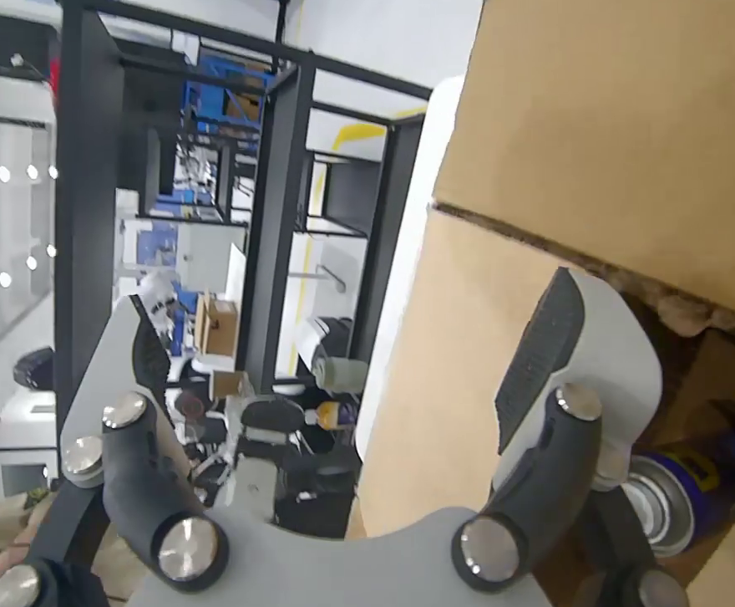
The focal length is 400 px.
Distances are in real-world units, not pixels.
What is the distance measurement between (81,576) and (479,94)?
0.715 ft

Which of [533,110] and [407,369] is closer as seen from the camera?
[533,110]

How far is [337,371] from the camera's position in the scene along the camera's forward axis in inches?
41.25

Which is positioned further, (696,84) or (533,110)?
(533,110)

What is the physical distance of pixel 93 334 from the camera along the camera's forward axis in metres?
0.703

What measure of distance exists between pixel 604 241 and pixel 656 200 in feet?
0.070

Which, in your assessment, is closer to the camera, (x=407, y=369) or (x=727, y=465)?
(x=727, y=465)

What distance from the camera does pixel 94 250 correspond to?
0.672 meters

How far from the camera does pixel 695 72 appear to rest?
0.331 ft

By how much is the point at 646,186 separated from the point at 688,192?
0.51 inches

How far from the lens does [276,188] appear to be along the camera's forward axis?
73.5 cm

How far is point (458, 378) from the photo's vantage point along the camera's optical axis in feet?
0.707

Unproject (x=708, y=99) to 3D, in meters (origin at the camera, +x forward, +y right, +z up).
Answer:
(0.099, 0.093, 0.054)

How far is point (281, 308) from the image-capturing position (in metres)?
0.715

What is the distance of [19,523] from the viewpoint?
757 millimetres

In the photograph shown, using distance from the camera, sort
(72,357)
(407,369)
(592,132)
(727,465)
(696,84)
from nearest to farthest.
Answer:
(696,84), (592,132), (727,465), (407,369), (72,357)

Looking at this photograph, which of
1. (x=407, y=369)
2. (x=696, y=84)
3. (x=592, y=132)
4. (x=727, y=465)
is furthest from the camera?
(x=407, y=369)

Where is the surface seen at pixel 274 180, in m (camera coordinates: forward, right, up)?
(0.758, -0.183, 0.238)

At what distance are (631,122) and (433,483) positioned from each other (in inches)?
7.77

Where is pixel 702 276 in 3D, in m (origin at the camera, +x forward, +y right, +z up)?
(0.107, 0.091, 0.007)

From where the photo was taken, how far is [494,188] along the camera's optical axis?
183 mm

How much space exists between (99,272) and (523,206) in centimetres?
77.9

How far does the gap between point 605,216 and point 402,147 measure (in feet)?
3.050
